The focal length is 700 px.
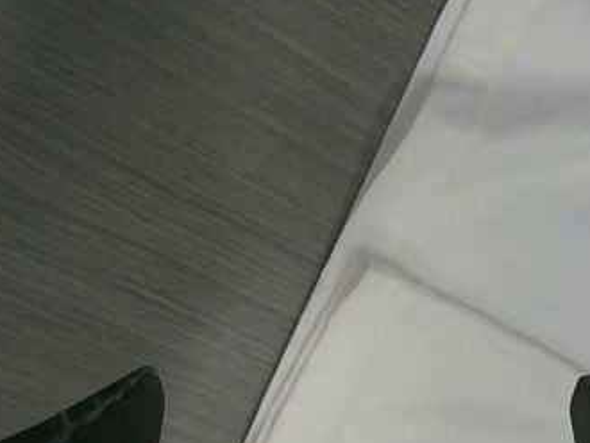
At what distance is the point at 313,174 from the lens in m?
0.288

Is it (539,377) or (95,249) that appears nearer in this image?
(95,249)

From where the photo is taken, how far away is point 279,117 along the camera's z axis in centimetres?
28.4

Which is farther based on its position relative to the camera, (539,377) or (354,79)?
(539,377)

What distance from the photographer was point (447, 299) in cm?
30.0

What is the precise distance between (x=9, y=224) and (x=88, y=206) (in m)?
0.029

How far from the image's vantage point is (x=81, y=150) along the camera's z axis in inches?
11.03

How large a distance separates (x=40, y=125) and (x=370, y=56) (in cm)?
12.7

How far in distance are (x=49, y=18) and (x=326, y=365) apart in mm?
169

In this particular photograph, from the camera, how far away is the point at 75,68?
27.6 cm

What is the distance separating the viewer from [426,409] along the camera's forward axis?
306mm

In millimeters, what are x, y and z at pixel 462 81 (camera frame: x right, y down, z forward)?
(69, -57, 289)

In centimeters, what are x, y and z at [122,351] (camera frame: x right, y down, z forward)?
(-6.9, 5.3, 29.1)

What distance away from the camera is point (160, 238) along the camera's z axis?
0.940 ft

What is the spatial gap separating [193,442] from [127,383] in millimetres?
172

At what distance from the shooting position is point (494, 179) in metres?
0.295

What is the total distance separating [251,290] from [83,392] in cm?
7.9

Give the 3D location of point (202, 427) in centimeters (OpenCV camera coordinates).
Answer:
(-3.9, 8.8, 29.8)

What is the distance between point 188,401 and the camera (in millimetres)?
296

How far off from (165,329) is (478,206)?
0.460ft
